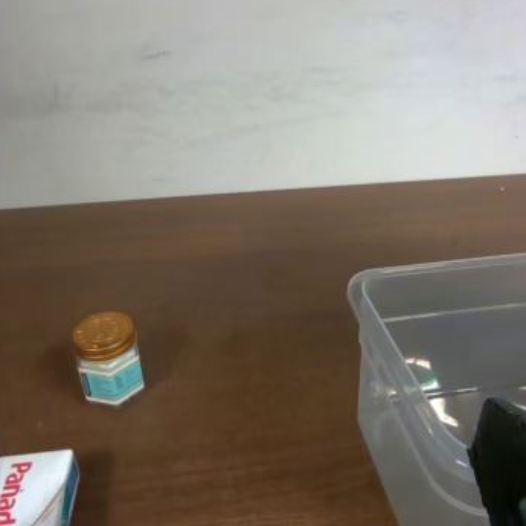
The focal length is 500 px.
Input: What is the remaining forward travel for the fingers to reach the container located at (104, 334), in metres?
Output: In the pointing direction, the distance still to close between the jaws and the container located at (104, 334) is 0.185 metres.
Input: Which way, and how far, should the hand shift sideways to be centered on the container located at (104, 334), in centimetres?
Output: Lining my fingers up with the container located at (104, 334) takes a sideways move of 8.4 centimetres left.
